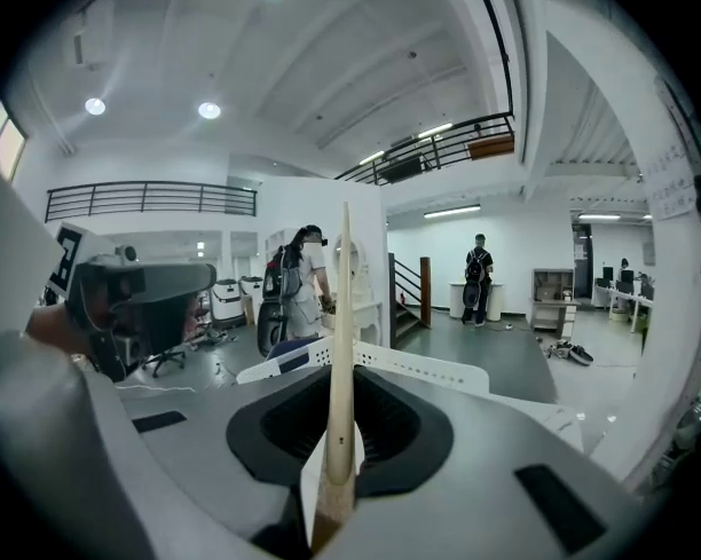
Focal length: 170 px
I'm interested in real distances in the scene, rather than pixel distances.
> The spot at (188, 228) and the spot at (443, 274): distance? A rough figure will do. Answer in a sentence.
The 3D distance between the spot at (188, 228) and the spot at (443, 274) comes to 21 ft.
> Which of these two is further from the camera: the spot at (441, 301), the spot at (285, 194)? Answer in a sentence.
Measured from the camera, the farther of the spot at (441, 301) and the spot at (285, 194) is the spot at (441, 301).
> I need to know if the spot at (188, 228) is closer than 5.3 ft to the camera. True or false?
False.
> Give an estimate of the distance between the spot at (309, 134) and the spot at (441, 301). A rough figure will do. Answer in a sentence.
Measured point to point, the spot at (309, 134) and the spot at (441, 301) are 22 ft apart.
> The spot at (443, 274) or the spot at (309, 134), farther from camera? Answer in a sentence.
Checking the spot at (443, 274) against the spot at (309, 134), the farther from the camera turns out to be the spot at (309, 134).
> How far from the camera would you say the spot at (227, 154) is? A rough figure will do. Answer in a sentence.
The range from the camera to the spot at (227, 154) is 12 ft.
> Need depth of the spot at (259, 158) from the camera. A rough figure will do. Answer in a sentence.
The z-distance from the camera to the spot at (259, 158) is 14 ft.
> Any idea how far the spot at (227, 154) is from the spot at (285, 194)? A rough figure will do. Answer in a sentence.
The actual distance between the spot at (227, 154) and the spot at (285, 194) is close to 11 ft.
